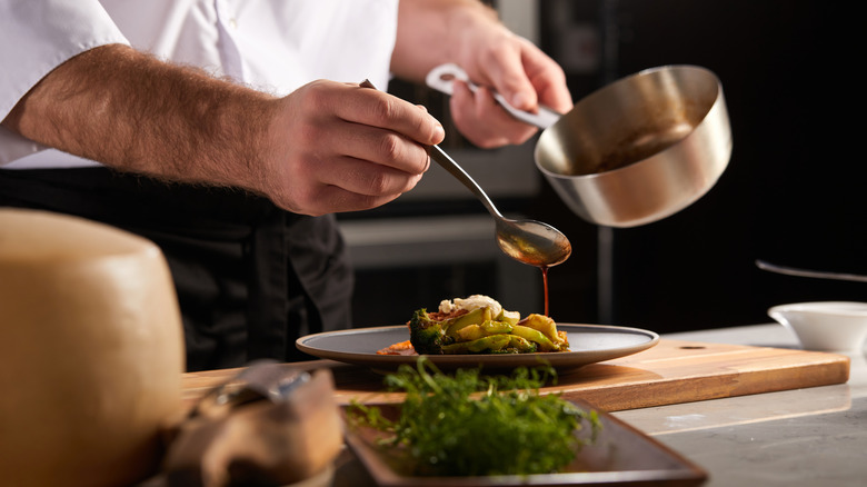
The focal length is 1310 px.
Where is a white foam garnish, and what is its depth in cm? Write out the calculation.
Pixel: (470, 305)
Endpoints: (439, 305), (501, 306)
Span in the image = √((501 − 439)² + (306 − 305)²) = 62 px
Physical span ≈ 4.4 cm
Depth = focal length × physical span / span in the image = 1310 × 4.4 / 62 = 93.0 cm
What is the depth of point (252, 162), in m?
0.903
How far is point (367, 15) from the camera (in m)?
1.219
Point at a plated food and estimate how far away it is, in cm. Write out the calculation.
Pixel: (479, 330)
Endpoints: (379, 350), (566, 335)
Span in the image = √((566 − 379)² + (350 − 335)²) = 188 px
Physical span ≈ 13.0 cm
Depth = focal length × physical span / span in the image = 1310 × 13.0 / 188 = 90.6 cm
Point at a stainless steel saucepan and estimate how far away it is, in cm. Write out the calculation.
Pixel: (629, 142)
Endpoints: (427, 82), (731, 145)
Span in the image = √((731 − 427)² + (145 − 82)²) = 310 px
Physical span ≈ 26.8 cm
Depth = focal length × physical span / span in the image = 1310 × 26.8 / 310 = 113.3 cm
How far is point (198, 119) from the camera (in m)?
0.917
